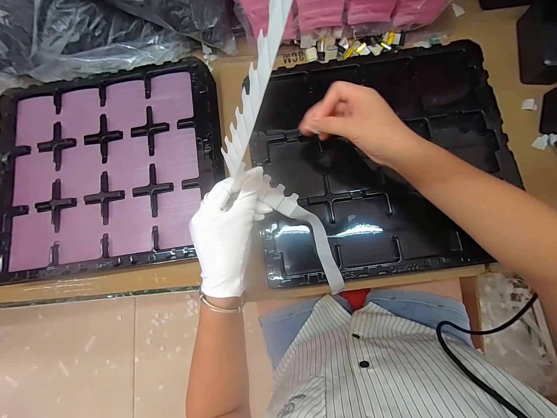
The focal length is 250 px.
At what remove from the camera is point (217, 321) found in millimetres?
294

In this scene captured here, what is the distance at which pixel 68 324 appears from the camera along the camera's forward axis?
113.6 centimetres

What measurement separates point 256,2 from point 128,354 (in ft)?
4.511

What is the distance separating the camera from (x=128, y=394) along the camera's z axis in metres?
1.075

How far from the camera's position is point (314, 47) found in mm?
449

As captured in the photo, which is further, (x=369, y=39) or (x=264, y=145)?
(x=369, y=39)

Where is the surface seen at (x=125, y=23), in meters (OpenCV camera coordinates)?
(-0.257, -0.312, 0.416)

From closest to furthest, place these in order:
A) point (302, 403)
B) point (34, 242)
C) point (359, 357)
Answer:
point (302, 403), point (359, 357), point (34, 242)

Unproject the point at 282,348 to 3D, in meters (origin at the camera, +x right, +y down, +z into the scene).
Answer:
(0.009, 0.285, 0.503)

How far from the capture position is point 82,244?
1.280ft

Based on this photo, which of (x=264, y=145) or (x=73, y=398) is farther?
(x=73, y=398)

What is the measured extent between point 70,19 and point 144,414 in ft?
4.518

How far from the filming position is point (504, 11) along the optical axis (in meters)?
0.445

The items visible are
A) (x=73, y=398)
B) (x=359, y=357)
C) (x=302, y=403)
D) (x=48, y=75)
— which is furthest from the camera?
(x=73, y=398)

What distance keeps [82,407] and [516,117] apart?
1727mm

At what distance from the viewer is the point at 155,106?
0.426 m

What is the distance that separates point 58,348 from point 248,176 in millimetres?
1455

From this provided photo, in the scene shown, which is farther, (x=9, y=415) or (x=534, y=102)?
(x=9, y=415)

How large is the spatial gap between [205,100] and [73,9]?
0.232 meters

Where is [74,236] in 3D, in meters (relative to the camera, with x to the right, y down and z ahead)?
(-0.328, 0.044, 0.397)

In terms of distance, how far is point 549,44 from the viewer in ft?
1.335

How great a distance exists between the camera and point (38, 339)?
1141 mm

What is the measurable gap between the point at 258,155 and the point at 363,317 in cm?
34.6
